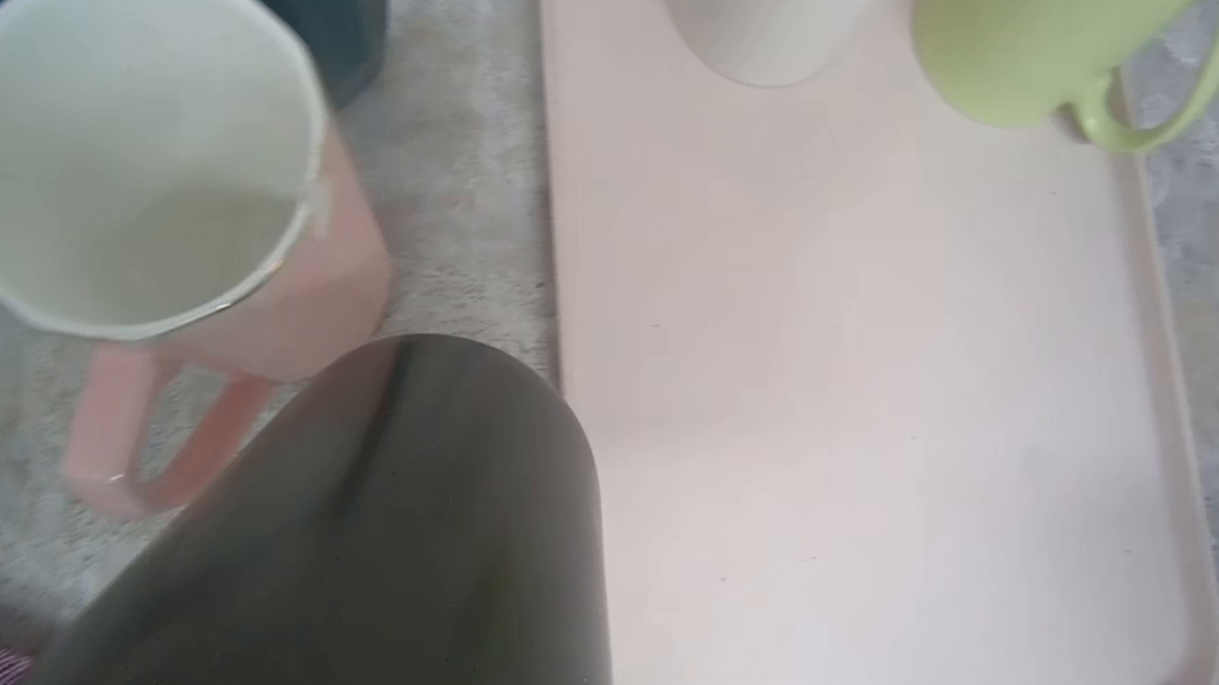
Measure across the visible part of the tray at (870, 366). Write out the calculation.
Actual size ≈ 27.3 cm
Opposite edges: (560, 321), (1149, 221)
Size in the image = √((1149 - 560)² + (321 - 221)²) = 597 px
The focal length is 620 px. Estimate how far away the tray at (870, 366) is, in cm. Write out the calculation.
Distance = focal length × actual size / size in the image = 620 × 27.3 / 597 = 28.4 cm
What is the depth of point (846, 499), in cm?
25.8
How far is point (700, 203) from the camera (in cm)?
26.8
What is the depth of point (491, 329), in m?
0.25
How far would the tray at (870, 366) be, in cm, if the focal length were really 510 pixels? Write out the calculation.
Distance = focal length × actual size / size in the image = 510 × 27.3 / 597 = 23.3 cm
